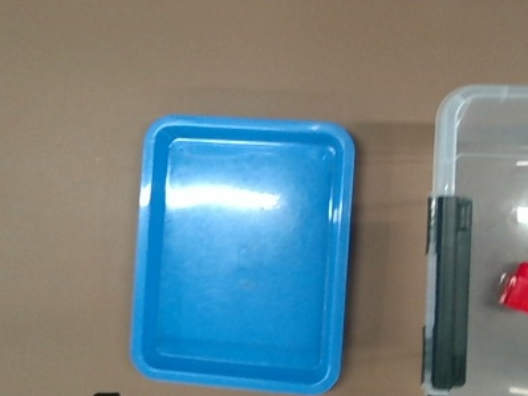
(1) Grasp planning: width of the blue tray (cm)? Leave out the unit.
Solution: 26.6
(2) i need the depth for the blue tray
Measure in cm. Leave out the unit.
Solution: 66.6
